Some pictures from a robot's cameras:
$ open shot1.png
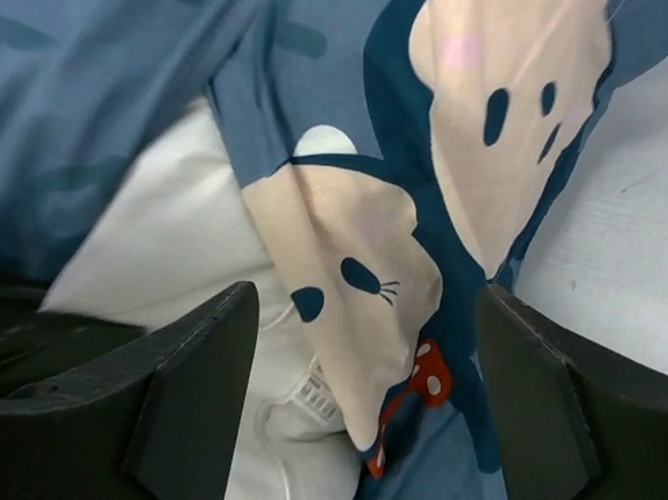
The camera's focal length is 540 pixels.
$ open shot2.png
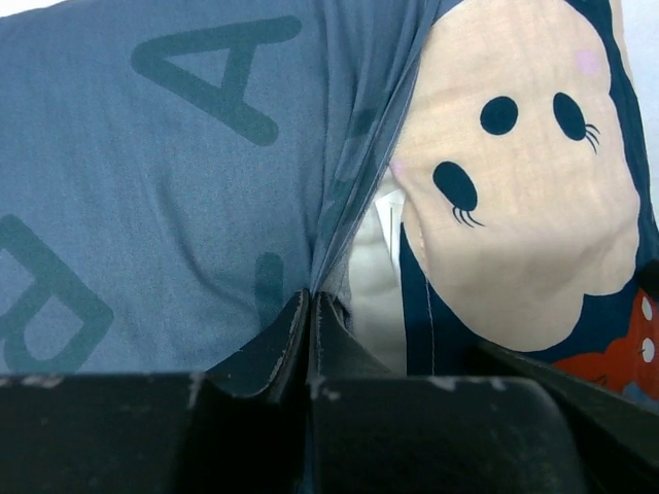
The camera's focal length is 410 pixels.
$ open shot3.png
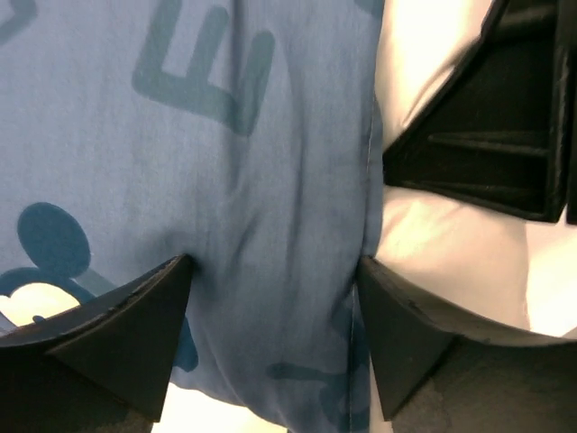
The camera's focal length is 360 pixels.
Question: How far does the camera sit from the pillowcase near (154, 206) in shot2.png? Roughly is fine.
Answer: 15 centimeters

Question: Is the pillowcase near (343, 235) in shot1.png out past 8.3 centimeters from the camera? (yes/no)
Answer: Yes

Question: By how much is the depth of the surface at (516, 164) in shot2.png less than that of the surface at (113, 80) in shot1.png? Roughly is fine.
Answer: 3 centimeters

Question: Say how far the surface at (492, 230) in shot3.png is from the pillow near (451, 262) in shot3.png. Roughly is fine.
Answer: 2 centimeters

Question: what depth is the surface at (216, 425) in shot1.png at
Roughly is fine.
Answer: 12 centimeters

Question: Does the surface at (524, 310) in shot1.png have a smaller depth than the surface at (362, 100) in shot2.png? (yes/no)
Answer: Yes

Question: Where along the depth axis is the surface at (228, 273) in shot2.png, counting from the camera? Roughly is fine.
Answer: 15 centimeters

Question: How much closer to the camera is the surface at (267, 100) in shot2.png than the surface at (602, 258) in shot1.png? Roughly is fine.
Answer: 18 centimeters

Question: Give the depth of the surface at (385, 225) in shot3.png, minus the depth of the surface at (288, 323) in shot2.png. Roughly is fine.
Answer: 4 centimeters

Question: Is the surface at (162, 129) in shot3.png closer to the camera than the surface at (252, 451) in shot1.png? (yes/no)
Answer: Yes

